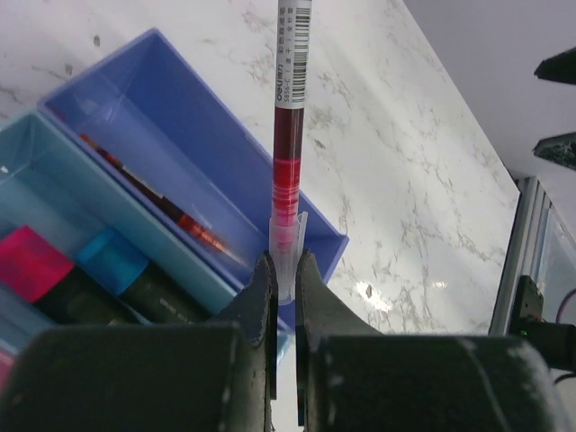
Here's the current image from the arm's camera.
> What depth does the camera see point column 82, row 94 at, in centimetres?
Approximately 17.1 centimetres.
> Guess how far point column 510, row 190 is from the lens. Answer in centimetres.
Approximately 58.1 centimetres.
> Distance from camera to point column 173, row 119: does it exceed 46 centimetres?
No.
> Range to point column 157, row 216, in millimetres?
Approximately 166 millimetres.
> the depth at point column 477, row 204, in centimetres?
Approximately 50.5 centimetres.
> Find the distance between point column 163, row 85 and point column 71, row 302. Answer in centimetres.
Approximately 13.2 centimetres.
